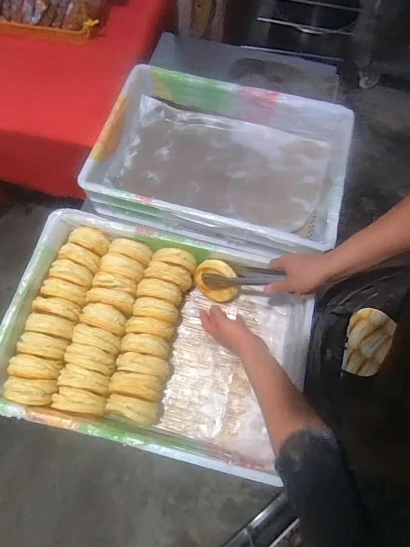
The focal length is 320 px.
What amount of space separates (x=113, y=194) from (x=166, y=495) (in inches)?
49.11

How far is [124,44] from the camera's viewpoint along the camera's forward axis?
51.69 inches

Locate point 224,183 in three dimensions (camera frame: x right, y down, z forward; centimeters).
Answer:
(5.5, -25.4, 90.7)

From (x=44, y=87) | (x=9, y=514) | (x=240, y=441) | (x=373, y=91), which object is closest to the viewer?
(x=240, y=441)

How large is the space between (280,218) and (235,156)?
0.784 ft

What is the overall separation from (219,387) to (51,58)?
1.357 metres

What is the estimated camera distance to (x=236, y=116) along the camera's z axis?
0.949 m

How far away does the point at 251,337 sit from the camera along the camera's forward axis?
602 millimetres

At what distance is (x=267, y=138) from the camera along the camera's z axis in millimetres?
949

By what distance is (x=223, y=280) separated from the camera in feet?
2.291

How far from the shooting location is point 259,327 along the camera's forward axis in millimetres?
755

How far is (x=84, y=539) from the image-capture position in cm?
140.0

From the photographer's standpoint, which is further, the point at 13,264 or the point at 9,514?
the point at 13,264

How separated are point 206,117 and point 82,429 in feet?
2.840

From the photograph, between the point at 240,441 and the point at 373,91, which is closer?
the point at 240,441

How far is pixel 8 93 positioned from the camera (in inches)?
49.14

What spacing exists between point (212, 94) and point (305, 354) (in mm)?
731

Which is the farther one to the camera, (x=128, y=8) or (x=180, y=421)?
(x=128, y=8)

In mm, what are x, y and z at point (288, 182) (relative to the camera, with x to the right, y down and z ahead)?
(231, -252, 897)

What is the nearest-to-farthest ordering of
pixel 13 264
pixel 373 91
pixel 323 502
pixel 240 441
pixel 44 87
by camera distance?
pixel 323 502
pixel 240 441
pixel 44 87
pixel 13 264
pixel 373 91

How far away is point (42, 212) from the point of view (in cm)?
173.3

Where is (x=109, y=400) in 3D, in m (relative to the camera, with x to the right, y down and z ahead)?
(-0.184, 0.246, 0.624)

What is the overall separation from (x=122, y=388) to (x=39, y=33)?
1320mm
